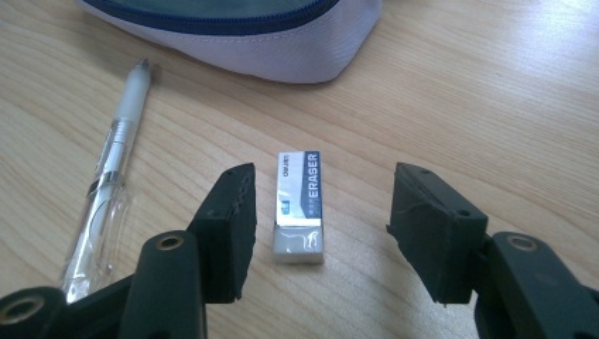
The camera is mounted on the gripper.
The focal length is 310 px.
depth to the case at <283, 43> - 5.4 in
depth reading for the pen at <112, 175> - 5.2 in
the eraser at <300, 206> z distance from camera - 4.4 in
